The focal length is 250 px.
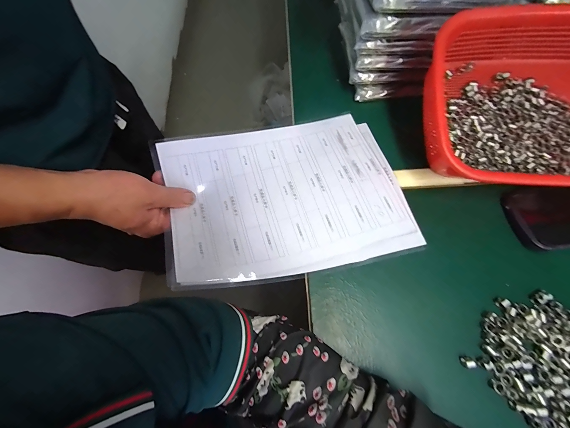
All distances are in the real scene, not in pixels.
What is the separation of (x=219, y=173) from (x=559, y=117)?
18.27 inches

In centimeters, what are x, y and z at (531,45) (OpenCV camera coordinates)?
(33.5, -22.8, 33.3)

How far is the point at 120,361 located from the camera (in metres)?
0.16

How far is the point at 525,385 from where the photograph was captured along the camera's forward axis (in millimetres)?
241

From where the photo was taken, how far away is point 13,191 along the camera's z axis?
20.9 centimetres

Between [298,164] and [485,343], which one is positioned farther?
[298,164]

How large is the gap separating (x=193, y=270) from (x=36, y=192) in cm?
15.3

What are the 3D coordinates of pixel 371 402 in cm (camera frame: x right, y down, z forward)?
(6.8, 14.8, 19.3)

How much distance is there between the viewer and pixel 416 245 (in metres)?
0.30

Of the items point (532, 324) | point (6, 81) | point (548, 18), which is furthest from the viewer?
point (548, 18)

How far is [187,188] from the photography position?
0.33m

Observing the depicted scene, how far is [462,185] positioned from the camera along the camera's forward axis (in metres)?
0.34

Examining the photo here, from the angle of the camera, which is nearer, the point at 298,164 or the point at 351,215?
the point at 351,215

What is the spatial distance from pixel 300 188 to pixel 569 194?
0.36 meters

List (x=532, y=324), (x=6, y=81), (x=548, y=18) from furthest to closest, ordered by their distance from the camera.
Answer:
1. (x=548, y=18)
2. (x=532, y=324)
3. (x=6, y=81)

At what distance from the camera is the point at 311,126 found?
387 mm

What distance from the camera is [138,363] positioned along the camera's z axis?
163mm

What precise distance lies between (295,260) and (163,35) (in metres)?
1.68

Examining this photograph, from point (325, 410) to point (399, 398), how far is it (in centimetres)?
6.3

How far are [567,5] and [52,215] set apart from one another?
611 mm

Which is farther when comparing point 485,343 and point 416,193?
point 416,193

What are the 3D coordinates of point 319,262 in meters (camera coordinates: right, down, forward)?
(0.042, 0.059, 0.299)

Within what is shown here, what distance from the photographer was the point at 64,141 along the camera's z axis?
305 mm
